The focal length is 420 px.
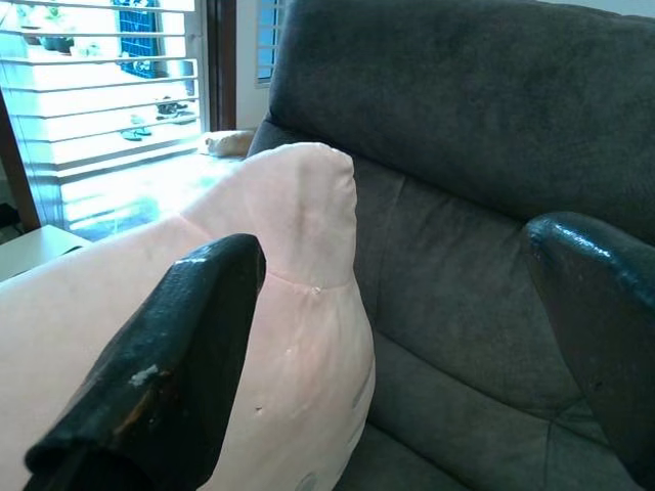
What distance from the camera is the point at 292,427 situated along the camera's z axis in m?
0.285

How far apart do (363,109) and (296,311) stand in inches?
11.70

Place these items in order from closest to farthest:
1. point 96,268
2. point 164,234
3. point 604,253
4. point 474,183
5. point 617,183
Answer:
point 604,253
point 96,268
point 164,234
point 617,183
point 474,183

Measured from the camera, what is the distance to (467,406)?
0.467 m

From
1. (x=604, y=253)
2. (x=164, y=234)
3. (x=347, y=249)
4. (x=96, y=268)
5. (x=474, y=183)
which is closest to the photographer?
(x=604, y=253)

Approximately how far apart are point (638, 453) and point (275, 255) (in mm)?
236

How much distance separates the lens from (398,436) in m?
0.514

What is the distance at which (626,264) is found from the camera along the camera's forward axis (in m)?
0.068

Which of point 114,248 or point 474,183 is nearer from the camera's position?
point 114,248

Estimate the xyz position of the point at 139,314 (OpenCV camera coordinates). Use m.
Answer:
(-0.029, 0.012, 0.064)

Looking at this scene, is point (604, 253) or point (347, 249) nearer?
point (604, 253)

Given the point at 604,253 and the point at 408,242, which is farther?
the point at 408,242

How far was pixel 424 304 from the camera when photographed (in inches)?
18.96

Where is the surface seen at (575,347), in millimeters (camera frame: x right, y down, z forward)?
(52, 22, 84)

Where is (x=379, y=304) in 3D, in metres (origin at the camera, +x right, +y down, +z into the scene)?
(0.067, 0.081, 0.509)

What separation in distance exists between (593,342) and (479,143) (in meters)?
0.389

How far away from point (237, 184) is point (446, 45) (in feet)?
0.961

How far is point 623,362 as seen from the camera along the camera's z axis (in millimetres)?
70

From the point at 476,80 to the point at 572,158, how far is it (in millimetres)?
122

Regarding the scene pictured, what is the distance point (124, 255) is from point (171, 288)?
0.198 metres

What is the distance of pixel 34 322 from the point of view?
19.6cm

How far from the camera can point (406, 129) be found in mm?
472

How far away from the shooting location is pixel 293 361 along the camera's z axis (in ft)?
0.941
